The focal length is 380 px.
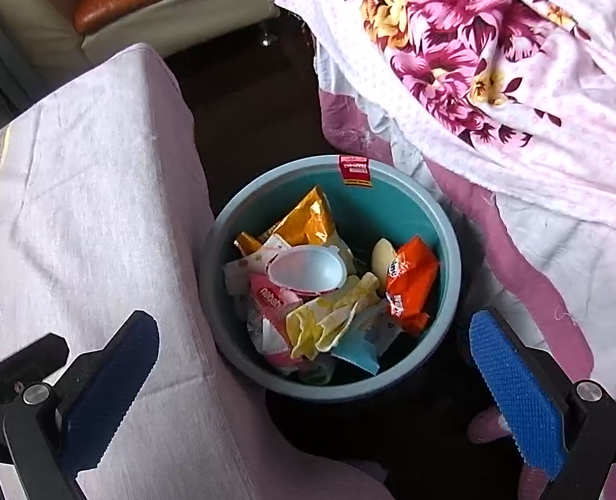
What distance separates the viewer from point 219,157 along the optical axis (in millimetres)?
1060

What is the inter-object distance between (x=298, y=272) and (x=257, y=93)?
959 millimetres

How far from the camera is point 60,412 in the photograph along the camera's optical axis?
0.204ft

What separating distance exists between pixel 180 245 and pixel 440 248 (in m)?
0.23

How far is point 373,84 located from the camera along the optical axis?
420mm

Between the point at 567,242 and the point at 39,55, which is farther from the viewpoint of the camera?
the point at 39,55

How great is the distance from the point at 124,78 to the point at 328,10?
0.29 meters

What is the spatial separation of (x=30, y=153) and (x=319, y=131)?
0.78m

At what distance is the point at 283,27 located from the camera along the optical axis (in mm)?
1229

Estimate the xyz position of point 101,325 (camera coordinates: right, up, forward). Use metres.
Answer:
(-0.168, -0.066, 0.277)

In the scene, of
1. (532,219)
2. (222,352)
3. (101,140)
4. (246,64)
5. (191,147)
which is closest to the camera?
(532,219)

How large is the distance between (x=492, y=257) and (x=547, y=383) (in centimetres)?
29.8

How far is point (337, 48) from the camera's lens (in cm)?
46.4

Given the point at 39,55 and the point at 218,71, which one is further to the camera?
the point at 218,71

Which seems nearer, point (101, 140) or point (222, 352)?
point (222, 352)

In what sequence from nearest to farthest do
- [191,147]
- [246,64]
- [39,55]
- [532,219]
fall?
[532,219]
[191,147]
[39,55]
[246,64]

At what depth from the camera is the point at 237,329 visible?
13.92 inches

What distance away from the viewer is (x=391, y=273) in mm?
346

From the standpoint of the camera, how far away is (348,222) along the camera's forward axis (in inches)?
17.62

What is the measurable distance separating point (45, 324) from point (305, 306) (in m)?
0.24

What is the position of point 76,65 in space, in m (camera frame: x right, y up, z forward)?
(-0.742, 0.560, 0.946)

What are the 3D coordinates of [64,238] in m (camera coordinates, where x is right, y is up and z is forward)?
(-0.242, 0.005, 0.326)

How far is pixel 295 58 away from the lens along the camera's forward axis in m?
1.19
